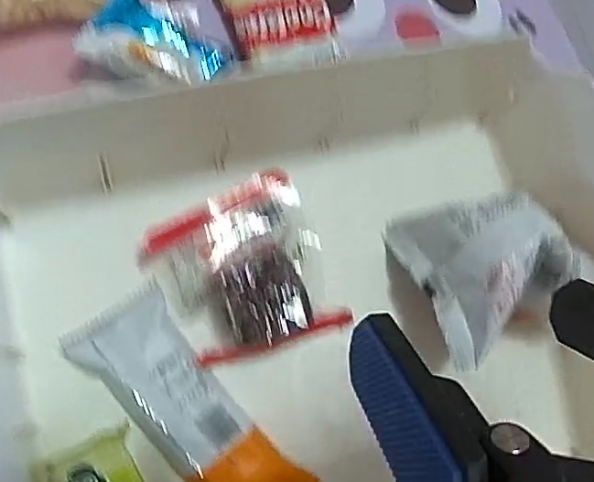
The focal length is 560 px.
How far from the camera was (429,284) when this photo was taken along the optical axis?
275mm

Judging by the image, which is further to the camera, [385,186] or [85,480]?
[385,186]

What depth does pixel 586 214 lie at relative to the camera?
0.935ft

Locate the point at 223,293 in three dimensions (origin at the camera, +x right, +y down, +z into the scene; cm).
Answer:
(-3.4, 2.5, 26.6)

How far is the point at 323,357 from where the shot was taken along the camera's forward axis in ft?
0.925

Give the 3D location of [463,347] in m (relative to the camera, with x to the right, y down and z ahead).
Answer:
(0.079, 0.049, 0.252)

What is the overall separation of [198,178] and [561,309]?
0.193m

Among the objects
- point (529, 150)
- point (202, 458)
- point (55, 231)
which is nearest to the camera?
point (202, 458)

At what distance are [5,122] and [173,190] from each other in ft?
0.345

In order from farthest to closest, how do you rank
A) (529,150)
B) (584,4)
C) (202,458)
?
(584,4) → (529,150) → (202,458)

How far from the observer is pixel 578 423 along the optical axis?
30.6 centimetres

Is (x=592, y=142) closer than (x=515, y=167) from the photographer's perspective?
Yes

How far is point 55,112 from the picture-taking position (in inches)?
7.72

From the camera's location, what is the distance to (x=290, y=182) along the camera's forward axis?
0.299 m

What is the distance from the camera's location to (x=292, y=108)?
257 mm

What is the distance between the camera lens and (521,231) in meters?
0.252

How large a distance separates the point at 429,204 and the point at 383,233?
0.035m

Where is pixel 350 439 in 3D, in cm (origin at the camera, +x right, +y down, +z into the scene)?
(3.1, 10.0, 27.5)

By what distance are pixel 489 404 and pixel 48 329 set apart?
9.40 inches

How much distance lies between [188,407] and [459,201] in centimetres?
19.0

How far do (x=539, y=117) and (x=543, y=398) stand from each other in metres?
0.161

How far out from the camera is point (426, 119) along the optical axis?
0.318 meters

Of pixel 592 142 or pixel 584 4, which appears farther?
pixel 584 4
